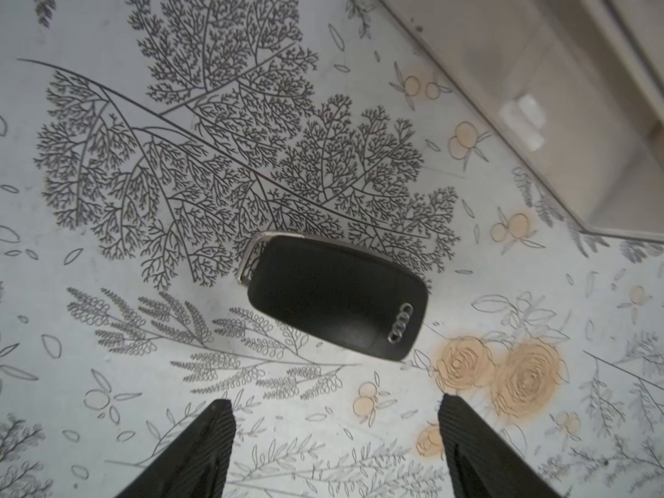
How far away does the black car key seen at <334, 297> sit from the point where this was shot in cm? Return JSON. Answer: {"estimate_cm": 9.7}
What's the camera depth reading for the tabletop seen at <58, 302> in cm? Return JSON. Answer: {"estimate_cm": 9.8}
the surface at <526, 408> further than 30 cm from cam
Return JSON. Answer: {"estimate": false}
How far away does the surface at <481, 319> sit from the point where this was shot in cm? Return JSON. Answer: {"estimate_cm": 13.4}
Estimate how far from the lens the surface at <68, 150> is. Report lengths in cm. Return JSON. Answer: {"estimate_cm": 9.2}
